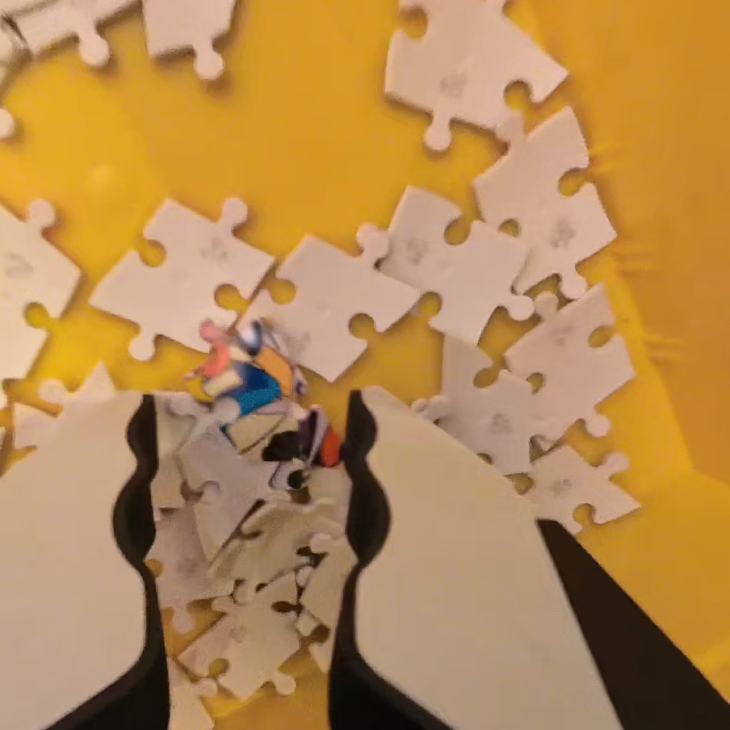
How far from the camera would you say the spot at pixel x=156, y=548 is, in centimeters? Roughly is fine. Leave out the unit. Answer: 15
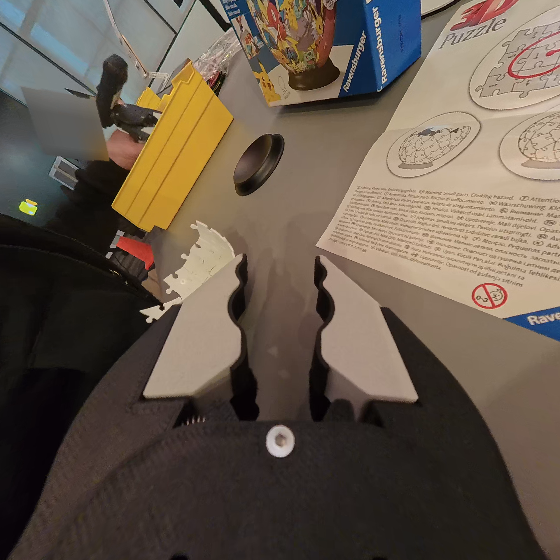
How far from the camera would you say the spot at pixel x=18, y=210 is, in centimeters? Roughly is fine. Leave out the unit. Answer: 269
